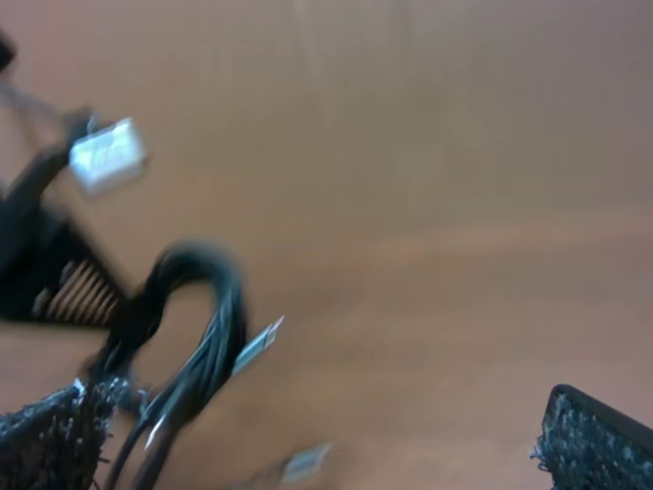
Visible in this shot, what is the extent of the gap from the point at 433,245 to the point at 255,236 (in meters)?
0.337

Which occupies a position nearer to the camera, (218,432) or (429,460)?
(429,460)

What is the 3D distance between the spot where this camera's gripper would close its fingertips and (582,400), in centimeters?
5.0

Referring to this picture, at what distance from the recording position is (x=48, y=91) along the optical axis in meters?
0.855

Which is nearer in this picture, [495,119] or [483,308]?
[483,308]

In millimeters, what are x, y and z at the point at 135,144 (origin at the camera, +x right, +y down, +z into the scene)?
(-115, -60, 266)

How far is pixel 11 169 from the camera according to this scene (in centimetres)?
95.5

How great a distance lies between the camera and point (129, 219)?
3.028ft

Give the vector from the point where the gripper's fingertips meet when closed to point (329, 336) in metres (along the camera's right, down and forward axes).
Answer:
(0.003, 0.064, 0.378)

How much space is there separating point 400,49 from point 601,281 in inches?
14.14

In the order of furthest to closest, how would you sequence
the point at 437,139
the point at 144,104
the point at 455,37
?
the point at 144,104 → the point at 437,139 → the point at 455,37

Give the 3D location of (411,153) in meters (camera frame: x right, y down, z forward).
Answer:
(0.119, -0.128, 0.612)

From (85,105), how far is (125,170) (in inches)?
27.23

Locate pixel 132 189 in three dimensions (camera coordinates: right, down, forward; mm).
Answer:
(-385, -110, 879)

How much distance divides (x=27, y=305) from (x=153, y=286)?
0.216ft

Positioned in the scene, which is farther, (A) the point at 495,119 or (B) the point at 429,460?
(A) the point at 495,119

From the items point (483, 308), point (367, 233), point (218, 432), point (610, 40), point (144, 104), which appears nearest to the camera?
point (218, 432)

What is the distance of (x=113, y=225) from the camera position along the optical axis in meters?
0.955

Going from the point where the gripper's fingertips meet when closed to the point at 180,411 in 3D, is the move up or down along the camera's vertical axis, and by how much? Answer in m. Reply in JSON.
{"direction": "down", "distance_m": 0.047}

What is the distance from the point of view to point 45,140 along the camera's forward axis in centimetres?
93.1

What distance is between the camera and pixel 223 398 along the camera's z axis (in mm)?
433

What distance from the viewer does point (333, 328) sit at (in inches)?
19.07

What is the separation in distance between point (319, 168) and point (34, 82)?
0.619 meters

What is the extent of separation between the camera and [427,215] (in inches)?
25.25

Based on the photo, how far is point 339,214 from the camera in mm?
702

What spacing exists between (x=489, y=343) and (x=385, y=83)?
366mm

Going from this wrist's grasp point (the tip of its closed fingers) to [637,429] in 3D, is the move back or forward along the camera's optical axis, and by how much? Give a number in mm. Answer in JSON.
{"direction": "back", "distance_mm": 23}
